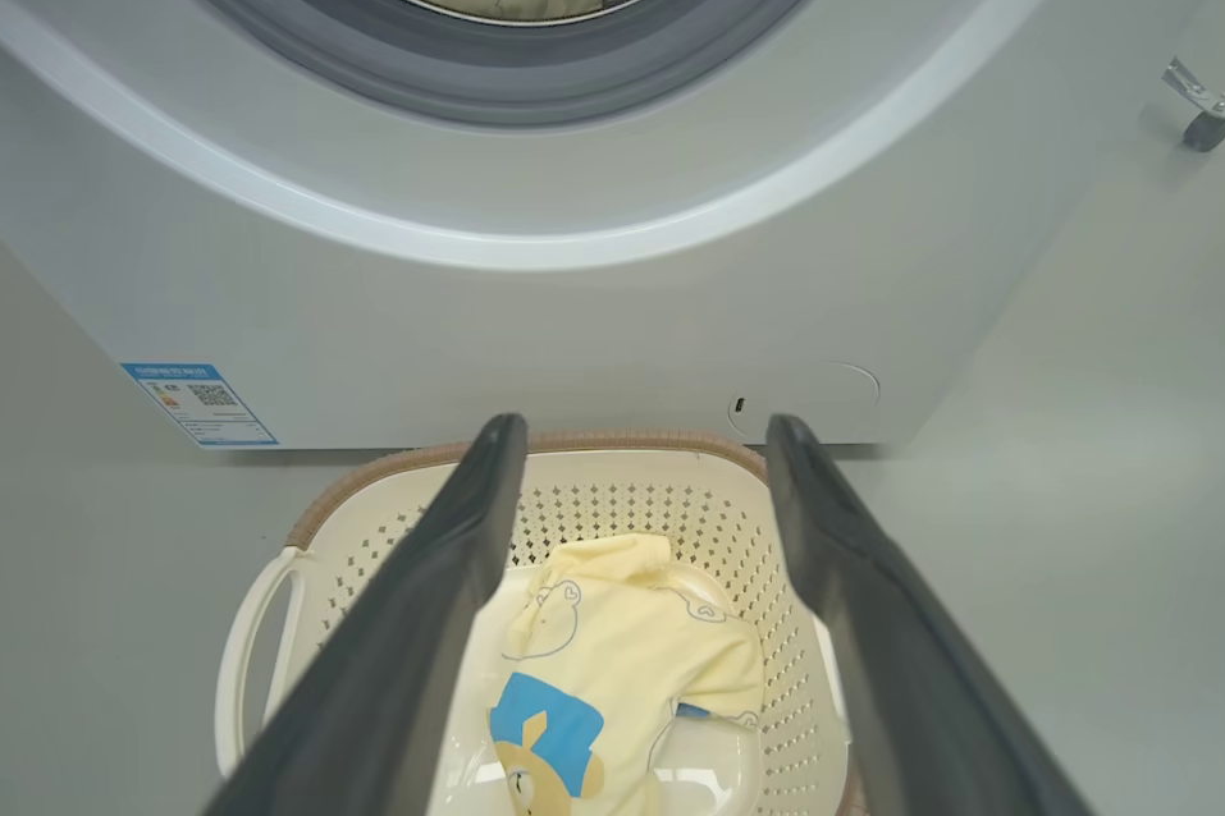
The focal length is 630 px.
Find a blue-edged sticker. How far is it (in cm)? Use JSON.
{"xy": [192, 392], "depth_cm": 44.0}
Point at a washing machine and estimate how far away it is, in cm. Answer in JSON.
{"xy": [397, 216], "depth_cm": 34.0}
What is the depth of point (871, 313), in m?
0.386
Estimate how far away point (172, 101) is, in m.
0.282
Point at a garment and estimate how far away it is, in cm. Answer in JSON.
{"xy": [625, 651], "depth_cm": 38.0}
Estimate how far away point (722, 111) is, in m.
0.298
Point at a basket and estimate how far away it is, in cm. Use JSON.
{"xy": [671, 485], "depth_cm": 40.3}
